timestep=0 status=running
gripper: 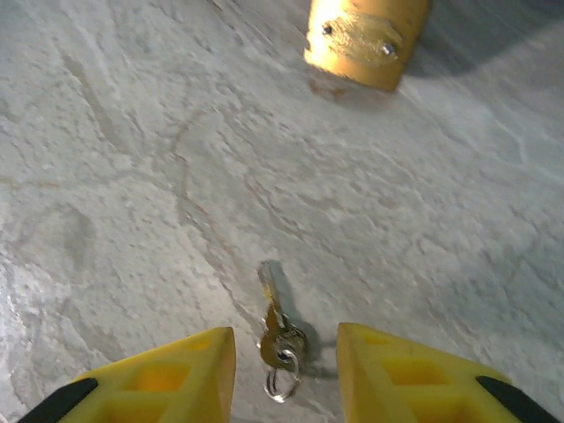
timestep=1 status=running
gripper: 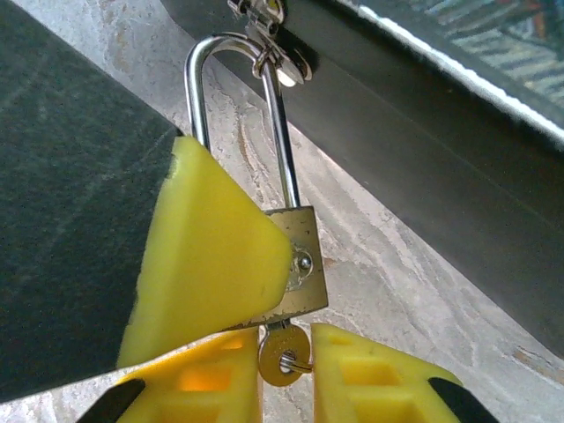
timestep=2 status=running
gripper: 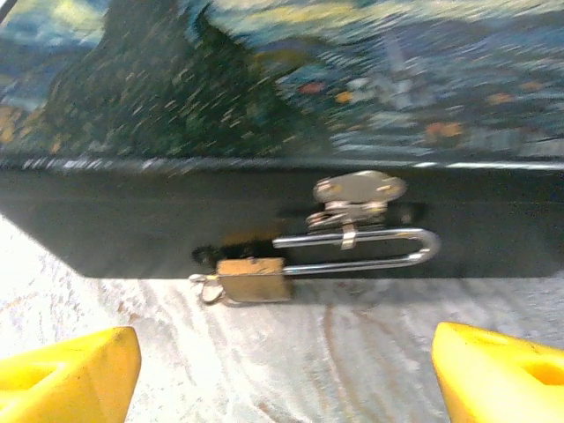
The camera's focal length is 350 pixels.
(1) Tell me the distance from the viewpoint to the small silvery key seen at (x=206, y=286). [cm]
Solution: Somewhere near 15.9 centimeters.
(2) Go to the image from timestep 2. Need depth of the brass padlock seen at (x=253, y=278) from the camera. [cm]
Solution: Looks like 13.3 centimeters.
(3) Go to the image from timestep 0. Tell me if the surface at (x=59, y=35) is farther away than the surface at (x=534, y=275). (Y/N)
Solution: Y
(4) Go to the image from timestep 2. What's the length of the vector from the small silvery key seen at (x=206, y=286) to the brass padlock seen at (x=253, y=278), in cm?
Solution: About 3.6 centimeters, straight-line.
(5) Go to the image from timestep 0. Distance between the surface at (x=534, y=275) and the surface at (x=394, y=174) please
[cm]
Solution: About 4.9 centimeters, straight-line.
